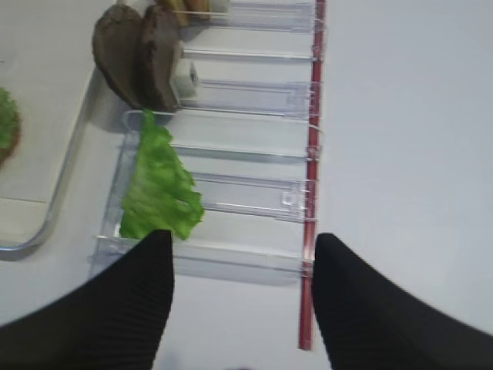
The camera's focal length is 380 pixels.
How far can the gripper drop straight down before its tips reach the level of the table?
About 20.2cm
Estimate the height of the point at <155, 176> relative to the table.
About 7.3cm
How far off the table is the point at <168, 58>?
About 5.5cm
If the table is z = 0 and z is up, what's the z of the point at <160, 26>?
About 8.2cm
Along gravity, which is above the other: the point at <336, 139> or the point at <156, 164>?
The point at <156, 164>
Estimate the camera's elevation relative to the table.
About 32.4cm
